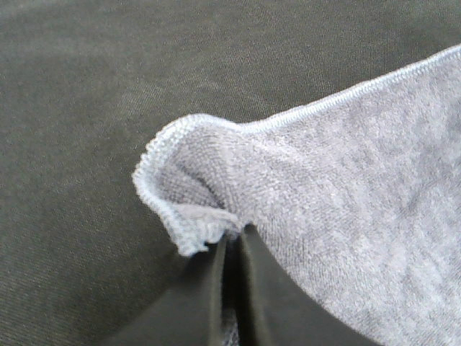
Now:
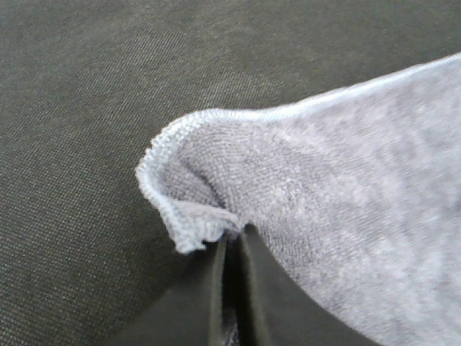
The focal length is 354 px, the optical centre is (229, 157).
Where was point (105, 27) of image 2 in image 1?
[94, 86]
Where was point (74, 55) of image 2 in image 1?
[69, 113]
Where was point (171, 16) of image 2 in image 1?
[150, 75]
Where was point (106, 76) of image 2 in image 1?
[97, 131]
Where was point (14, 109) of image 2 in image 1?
[22, 164]
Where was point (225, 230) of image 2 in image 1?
moved
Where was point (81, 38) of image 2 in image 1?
[74, 97]
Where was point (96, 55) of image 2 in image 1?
[88, 112]
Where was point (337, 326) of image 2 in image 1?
on the gripper
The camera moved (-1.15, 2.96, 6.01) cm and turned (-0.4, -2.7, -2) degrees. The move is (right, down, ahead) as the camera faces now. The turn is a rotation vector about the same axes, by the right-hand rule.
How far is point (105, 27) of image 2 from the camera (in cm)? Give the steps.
Same point in image 1: (94, 86)
Lens distortion: small
Corrected for the turn = (94, 86) rotated by (0.4, 2.7, 2) degrees = (115, 80)
Shift in y = 80 - 27 = 53 px
Pixels from centre = 80 - 157 = -77 px
Depth = (focal length · move down - pixels from centre · move ahead) / shift = (354 · 2.96 - (-77) · 6.01) / 53 = (1047.84 - (-462.77)) / 53 = 1510.61 / 53 = 28.5 cm
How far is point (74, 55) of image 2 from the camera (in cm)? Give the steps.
Same point in image 1: (69, 113)
Lens distortion: small
Corrected for the turn = (69, 113) rotated by (0.4, 2.7, 2) degrees = (90, 106)
Shift in y = 106 - 55 = 51 px
Pixels from centre = 106 - 157 = -51 px
Depth = (focal length · move down - pixels from centre · move ahead) / shift = (354 · 2.96 - (-51) · 6.01) / 51 = (1047.84 - (-306.51)) / 51 = 1354.35 / 51 = 26.6 cm
